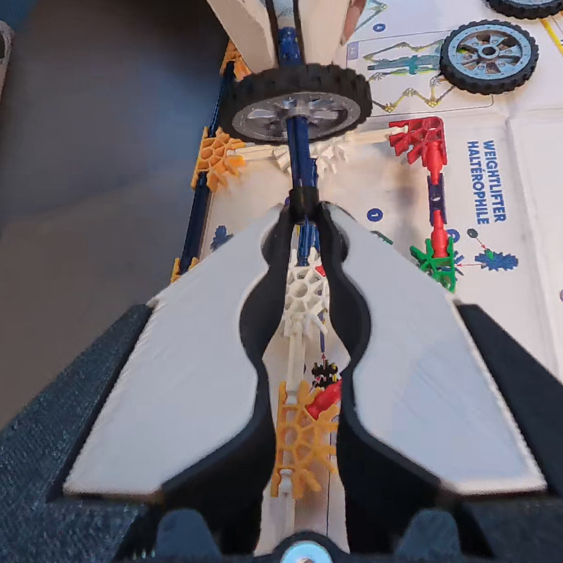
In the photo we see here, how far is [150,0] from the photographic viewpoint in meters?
0.314

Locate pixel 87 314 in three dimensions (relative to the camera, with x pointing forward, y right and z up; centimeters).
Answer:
(21.9, -8.4, -1.4)

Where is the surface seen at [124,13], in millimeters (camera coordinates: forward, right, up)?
(313, -100, 175)

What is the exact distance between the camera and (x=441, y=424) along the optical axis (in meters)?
0.072

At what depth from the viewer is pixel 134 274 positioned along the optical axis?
0.222 m

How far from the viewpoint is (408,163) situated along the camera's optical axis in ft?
0.705

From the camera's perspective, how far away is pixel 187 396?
0.078 metres

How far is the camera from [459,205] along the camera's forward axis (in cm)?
20.1

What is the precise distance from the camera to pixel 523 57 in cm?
21.8

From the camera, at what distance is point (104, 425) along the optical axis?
0.075 m

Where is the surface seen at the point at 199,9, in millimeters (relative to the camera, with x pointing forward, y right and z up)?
(299, -50, 171)

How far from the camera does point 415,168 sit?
0.700ft
